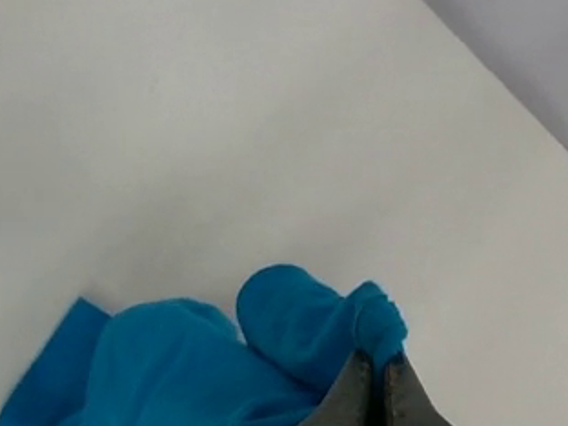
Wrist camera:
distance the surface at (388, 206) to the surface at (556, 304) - 15.6 cm
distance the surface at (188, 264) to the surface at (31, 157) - 12.3 cm
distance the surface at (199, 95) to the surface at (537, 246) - 28.4 cm
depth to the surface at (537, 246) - 55.0 cm
